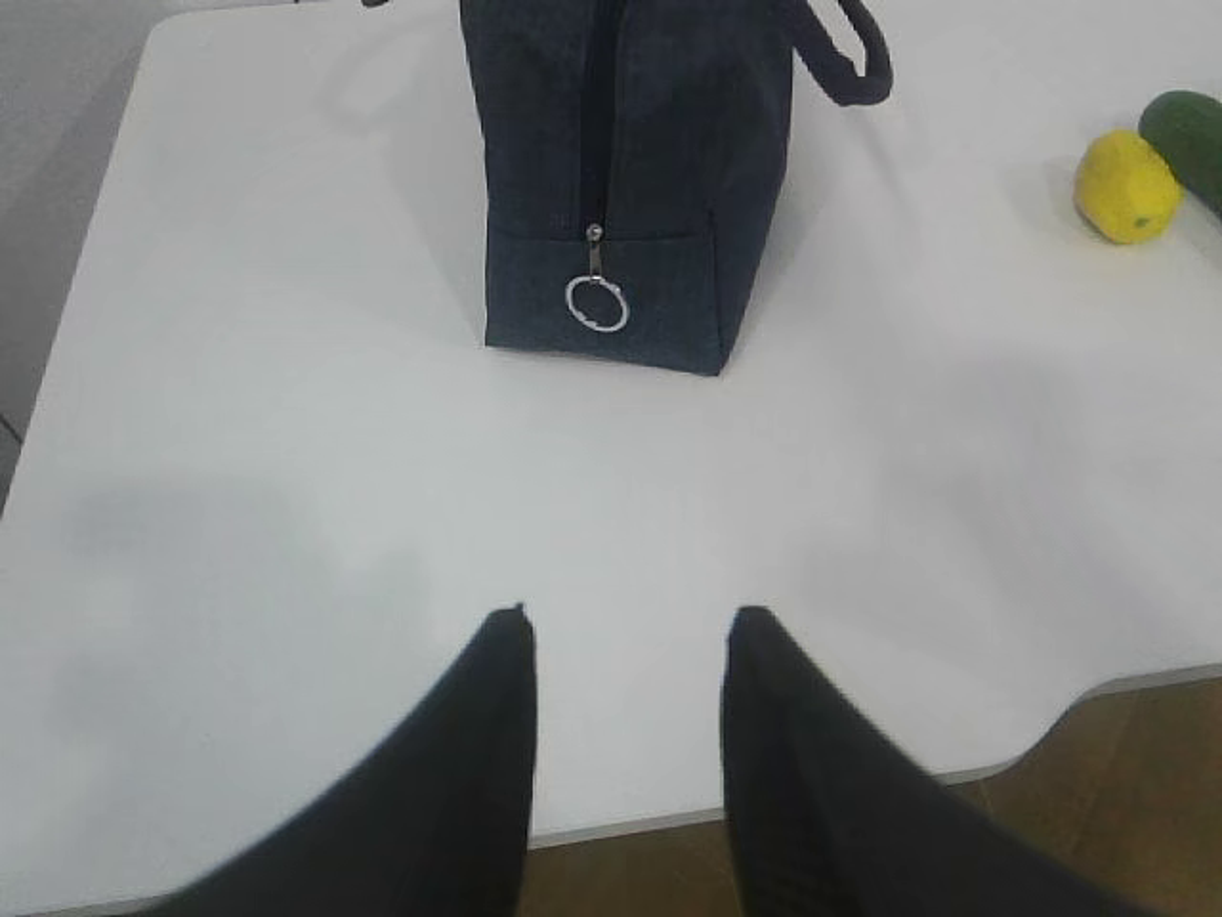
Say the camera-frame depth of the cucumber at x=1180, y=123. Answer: 52.5cm
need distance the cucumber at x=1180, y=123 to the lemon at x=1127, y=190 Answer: 7.2cm
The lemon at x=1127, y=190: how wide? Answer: 5.8cm
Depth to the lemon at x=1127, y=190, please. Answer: 49.3cm
